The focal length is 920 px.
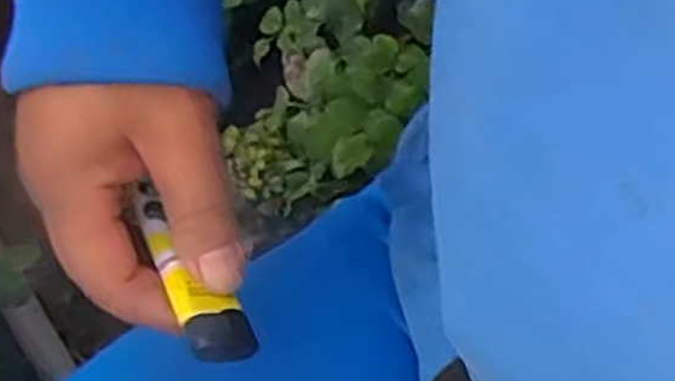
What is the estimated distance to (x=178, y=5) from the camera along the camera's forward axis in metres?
0.295

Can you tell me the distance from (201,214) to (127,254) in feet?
0.086

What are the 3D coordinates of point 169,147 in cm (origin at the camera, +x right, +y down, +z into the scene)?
(-5.1, -1.3, 27.9)

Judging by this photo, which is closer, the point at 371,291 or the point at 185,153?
the point at 185,153

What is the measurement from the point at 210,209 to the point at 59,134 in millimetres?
53

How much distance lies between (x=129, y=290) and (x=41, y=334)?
0.505 m

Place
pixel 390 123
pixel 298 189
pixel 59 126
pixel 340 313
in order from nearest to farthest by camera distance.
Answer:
pixel 59 126 < pixel 340 313 < pixel 390 123 < pixel 298 189

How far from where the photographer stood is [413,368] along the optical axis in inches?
15.20

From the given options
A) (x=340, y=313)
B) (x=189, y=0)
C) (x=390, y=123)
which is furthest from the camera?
(x=390, y=123)

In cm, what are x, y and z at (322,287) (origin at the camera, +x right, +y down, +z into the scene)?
(-0.7, 4.4, 41.3)

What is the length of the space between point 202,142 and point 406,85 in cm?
29.7

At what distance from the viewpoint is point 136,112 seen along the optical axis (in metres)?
0.271

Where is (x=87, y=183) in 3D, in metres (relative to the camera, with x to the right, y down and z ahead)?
(-0.076, -0.002, 0.277)

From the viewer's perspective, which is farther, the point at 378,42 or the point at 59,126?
the point at 378,42

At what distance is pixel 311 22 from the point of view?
70.4 centimetres

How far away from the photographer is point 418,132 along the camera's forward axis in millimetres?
478

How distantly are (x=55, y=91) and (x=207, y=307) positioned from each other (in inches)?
3.25

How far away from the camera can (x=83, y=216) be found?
281mm

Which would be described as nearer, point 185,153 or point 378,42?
point 185,153

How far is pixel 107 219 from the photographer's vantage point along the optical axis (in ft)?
0.930

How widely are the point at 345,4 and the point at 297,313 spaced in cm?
30.8

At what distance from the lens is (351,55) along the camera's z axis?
26.49 inches

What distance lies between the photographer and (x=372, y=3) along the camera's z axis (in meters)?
0.676
